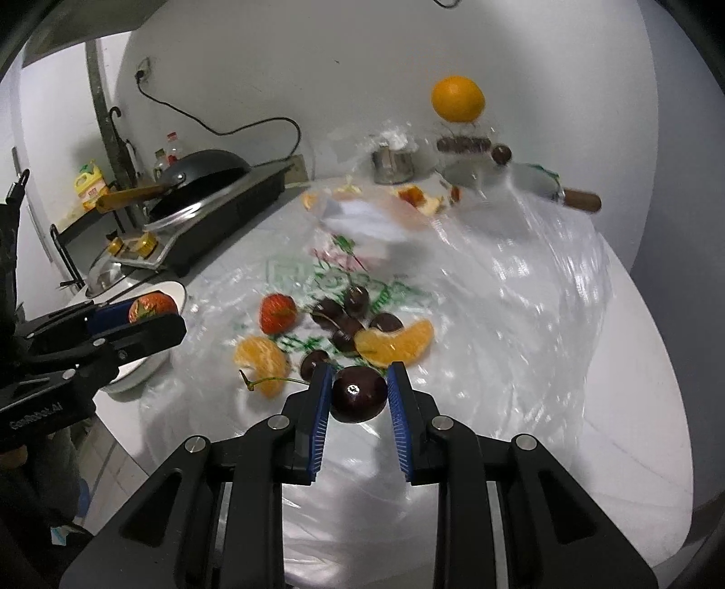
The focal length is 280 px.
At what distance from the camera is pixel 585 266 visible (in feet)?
0.326

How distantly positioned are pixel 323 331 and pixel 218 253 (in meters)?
0.306

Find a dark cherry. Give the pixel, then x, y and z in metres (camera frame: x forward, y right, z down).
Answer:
[358, 395], at (0.111, 0.000, 0.041)

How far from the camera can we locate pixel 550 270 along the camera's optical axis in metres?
0.135

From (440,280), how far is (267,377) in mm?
162

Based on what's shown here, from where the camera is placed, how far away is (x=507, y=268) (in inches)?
6.52

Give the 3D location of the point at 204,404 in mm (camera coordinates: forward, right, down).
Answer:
(205, -136, 95)

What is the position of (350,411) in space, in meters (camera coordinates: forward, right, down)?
(0.110, -0.003, 0.048)

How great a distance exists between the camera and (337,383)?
0.115 metres

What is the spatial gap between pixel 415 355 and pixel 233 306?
0.203 m

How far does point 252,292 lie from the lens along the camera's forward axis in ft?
0.927

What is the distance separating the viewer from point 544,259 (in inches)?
5.39

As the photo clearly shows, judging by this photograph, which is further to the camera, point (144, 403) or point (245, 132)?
point (245, 132)

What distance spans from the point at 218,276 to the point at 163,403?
220mm

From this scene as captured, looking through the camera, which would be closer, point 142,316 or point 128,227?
point 142,316

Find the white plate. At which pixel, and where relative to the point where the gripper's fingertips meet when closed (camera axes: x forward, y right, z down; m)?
(174, 289), offset (0.192, -0.252, -0.045)

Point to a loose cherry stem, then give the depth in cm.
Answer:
(250,385), 20.9 cm

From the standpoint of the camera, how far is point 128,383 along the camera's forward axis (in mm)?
203

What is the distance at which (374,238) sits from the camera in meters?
0.234
